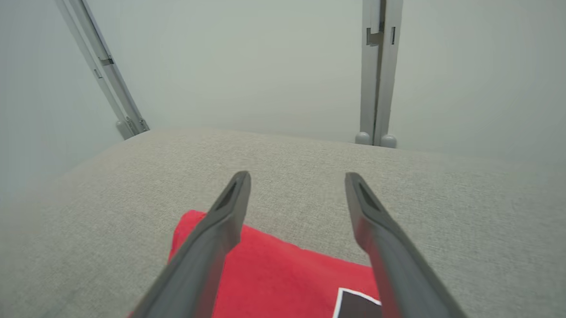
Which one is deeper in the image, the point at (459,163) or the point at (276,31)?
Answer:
the point at (276,31)
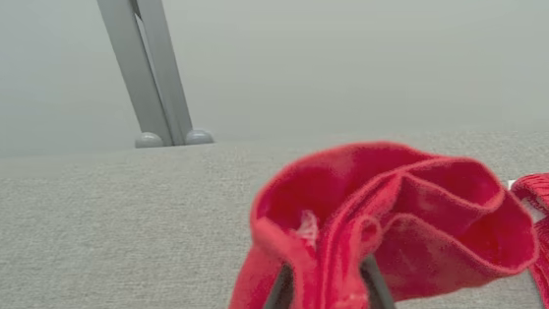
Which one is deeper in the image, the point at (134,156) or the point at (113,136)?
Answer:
the point at (113,136)
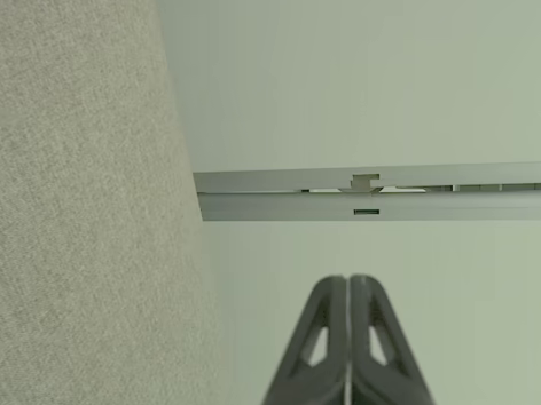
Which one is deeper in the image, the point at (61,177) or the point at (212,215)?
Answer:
the point at (212,215)
